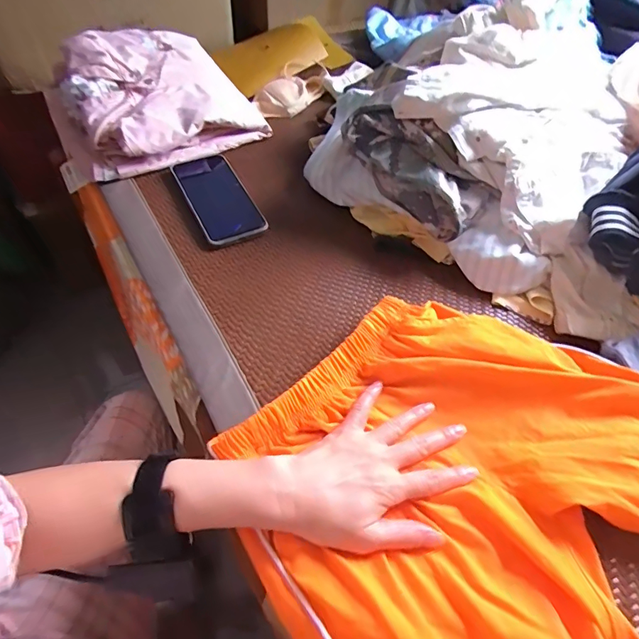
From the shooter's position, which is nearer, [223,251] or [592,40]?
[223,251]

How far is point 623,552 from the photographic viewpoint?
13.84 inches

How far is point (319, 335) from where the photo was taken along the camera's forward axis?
0.462 m

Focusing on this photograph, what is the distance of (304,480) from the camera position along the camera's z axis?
1.090ft

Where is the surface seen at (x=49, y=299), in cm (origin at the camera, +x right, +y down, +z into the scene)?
(-64.4, -4.7, 104.3)

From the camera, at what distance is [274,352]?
44.7 centimetres

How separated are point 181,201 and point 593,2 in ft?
2.430

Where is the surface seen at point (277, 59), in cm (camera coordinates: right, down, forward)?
(-7.5, -46.0, 77.6)

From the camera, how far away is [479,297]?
509 millimetres

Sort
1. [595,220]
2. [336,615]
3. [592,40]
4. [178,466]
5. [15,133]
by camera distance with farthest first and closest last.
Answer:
[15,133] > [592,40] > [595,220] > [178,466] > [336,615]

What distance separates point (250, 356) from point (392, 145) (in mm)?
288

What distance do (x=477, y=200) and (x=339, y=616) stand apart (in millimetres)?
430

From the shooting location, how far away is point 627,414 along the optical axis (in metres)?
0.388

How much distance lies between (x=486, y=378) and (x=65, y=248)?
0.948 meters

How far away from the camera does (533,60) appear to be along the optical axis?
508 millimetres

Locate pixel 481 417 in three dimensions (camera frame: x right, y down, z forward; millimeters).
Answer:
(151, 91, 407)

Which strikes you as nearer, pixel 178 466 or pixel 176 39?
pixel 178 466

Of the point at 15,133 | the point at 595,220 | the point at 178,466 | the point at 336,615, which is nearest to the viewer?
the point at 336,615

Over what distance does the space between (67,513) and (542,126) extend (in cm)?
59.2

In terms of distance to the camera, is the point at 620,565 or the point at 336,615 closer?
the point at 336,615

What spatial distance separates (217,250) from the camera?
0.520 m

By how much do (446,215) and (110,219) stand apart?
0.412 metres

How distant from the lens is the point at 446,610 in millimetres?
313
